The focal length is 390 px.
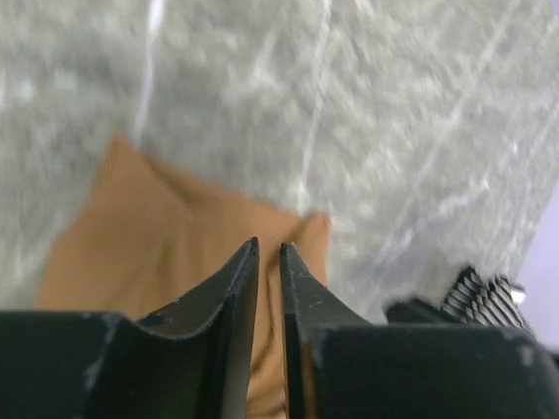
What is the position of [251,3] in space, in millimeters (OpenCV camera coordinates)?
(-14, -104, 193)

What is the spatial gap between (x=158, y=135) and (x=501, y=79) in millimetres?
348

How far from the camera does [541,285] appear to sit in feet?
1.979

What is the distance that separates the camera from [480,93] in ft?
1.171

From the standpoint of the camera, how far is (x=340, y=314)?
0.081 m

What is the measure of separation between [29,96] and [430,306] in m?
0.251

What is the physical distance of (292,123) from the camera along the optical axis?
0.233 meters

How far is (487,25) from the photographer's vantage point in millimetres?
329

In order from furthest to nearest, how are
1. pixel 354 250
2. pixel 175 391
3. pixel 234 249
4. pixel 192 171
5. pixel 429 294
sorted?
pixel 429 294 → pixel 354 250 → pixel 234 249 → pixel 192 171 → pixel 175 391

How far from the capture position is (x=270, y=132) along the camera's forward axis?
0.225 m

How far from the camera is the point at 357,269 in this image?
324 millimetres

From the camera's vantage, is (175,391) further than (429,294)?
No

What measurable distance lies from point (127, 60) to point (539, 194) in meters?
0.591

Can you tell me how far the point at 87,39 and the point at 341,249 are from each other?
0.715 feet

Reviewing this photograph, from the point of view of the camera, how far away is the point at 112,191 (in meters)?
0.176

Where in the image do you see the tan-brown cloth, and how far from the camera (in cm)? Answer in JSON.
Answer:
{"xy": [158, 241], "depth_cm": 19.5}

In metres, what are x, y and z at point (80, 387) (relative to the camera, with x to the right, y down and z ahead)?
(-0.016, 0.015, 0.032)

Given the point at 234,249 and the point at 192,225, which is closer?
the point at 192,225
